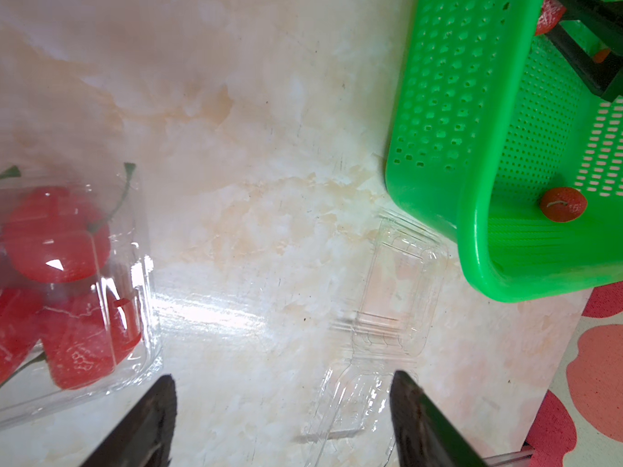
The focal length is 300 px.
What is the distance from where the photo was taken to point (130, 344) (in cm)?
13.7

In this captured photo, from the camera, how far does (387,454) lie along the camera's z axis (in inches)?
14.62

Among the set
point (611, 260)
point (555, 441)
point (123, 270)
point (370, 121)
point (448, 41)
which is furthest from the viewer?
point (555, 441)

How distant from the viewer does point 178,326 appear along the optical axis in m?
0.188

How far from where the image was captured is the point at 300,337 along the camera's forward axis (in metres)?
0.248

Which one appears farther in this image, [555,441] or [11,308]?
[555,441]

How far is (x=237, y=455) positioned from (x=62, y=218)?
0.221 metres

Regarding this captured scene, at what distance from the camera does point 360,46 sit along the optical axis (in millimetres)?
206

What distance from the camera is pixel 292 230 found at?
0.710 feet

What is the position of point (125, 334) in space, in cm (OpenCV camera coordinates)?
(-8.5, 4.3, 13.4)

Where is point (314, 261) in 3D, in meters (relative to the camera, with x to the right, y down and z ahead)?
(0.001, 0.020, 0.235)

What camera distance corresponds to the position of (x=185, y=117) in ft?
0.516

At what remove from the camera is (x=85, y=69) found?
12.8 cm

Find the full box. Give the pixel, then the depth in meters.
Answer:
(4, 296), 0.111 meters

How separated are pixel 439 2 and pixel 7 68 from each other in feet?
0.776

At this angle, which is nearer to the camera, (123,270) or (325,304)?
(123,270)

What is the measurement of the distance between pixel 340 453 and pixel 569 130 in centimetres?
42.6

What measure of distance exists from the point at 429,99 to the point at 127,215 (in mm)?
193
